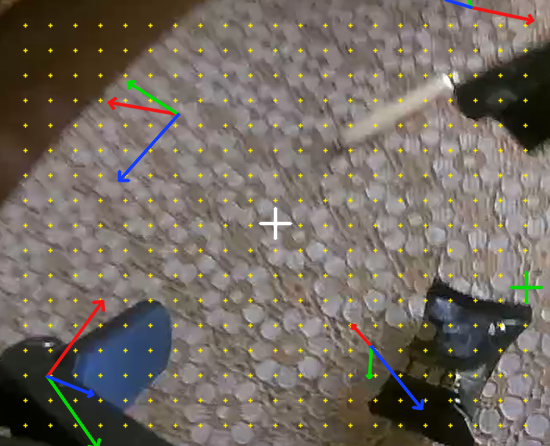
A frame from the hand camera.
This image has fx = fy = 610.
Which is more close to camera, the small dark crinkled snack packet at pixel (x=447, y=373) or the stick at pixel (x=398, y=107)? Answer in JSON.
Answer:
{"result": "small dark crinkled snack packet"}
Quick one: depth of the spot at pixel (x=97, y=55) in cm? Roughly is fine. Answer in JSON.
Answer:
{"result_cm": 135}
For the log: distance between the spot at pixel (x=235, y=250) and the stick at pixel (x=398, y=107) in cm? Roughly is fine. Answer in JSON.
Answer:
{"result_cm": 13}
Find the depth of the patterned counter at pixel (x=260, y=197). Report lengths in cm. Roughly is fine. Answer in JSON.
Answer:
{"result_cm": 37}
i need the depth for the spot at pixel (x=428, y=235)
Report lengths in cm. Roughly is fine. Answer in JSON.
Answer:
{"result_cm": 32}
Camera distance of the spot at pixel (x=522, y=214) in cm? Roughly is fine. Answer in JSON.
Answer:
{"result_cm": 31}
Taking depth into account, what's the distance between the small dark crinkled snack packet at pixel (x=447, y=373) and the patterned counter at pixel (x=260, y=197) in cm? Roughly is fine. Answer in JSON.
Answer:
{"result_cm": 17}
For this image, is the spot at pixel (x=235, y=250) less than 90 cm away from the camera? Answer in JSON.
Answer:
{"result": true}
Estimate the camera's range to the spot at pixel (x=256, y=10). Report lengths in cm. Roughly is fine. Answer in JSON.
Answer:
{"result_cm": 47}
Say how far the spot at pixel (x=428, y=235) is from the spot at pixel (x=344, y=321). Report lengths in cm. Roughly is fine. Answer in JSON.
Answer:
{"result_cm": 7}
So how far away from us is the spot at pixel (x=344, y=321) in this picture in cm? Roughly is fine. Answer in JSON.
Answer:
{"result_cm": 31}
